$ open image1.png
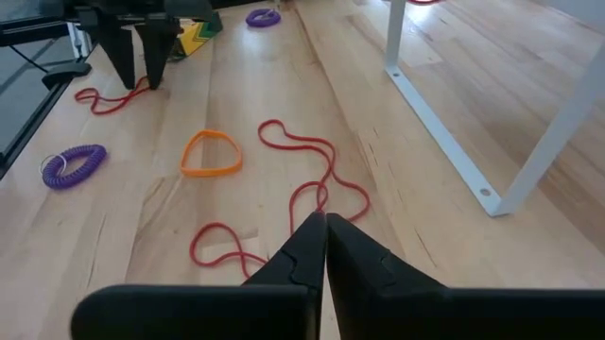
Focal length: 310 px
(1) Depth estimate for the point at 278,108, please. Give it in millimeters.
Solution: 318 mm.
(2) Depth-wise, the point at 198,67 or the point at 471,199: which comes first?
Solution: The point at 471,199.
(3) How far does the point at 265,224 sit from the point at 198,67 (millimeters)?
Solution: 275 mm.
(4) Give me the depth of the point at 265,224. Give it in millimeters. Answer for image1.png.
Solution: 221 mm.
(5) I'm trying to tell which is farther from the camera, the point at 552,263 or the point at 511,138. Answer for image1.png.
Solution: The point at 511,138.
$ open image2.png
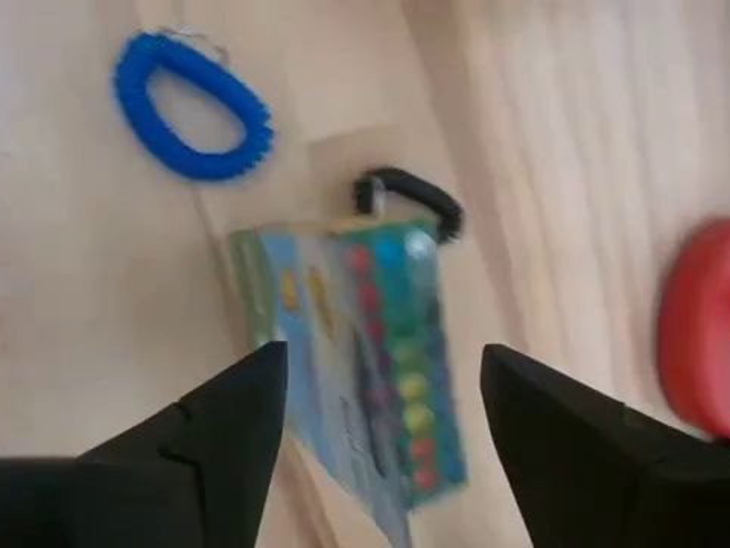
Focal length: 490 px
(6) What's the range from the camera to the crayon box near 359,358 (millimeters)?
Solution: 106 mm.
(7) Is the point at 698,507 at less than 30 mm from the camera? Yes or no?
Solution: No.
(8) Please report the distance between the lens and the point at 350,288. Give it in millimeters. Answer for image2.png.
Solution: 101 mm.
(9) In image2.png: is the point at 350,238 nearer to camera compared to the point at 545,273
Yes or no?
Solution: Yes.
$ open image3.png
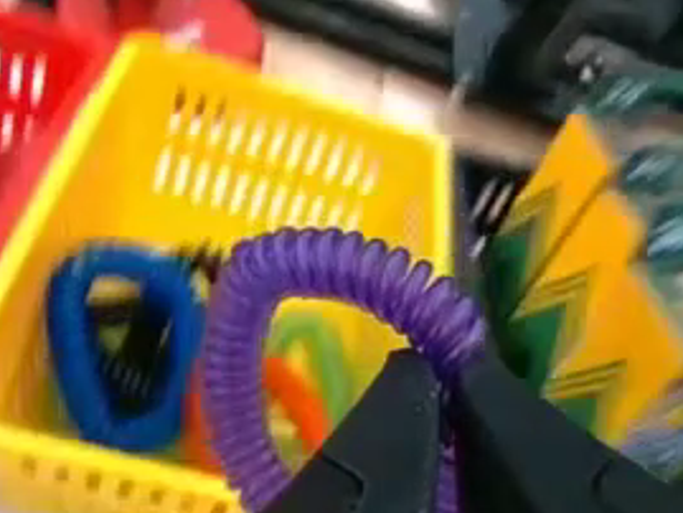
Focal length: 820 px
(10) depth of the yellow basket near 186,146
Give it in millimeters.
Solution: 290 mm.
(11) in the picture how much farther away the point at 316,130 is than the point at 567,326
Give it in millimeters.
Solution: 59 mm.
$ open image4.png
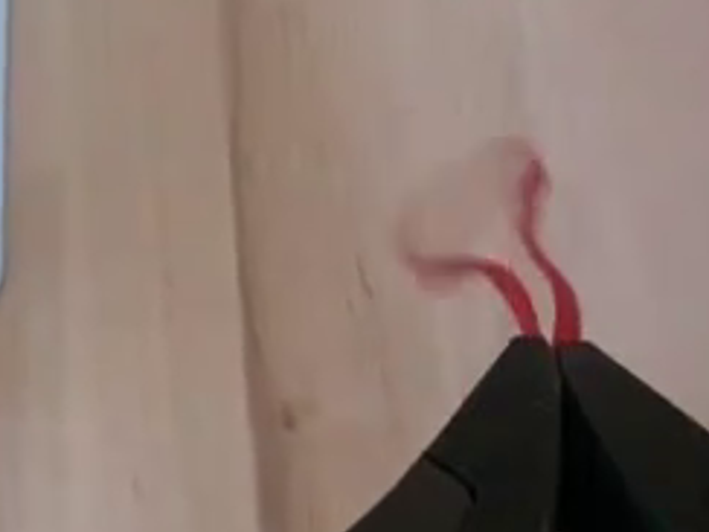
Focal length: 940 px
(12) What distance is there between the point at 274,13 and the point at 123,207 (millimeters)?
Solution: 63 mm.
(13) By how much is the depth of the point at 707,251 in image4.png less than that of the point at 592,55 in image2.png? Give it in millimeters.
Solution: 77 mm.
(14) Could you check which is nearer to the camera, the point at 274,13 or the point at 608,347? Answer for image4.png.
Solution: The point at 608,347.
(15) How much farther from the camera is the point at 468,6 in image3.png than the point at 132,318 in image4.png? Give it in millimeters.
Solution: 526 mm.
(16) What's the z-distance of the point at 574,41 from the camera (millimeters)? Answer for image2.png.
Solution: 267 mm.
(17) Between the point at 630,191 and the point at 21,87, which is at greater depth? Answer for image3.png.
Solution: The point at 21,87.
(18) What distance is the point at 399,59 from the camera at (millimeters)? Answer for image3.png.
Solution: 692 mm.
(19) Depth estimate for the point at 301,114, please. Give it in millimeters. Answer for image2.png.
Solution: 199 mm.
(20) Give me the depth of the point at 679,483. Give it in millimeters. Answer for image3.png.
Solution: 270 mm.
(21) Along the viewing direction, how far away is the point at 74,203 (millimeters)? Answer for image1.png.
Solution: 256 mm.
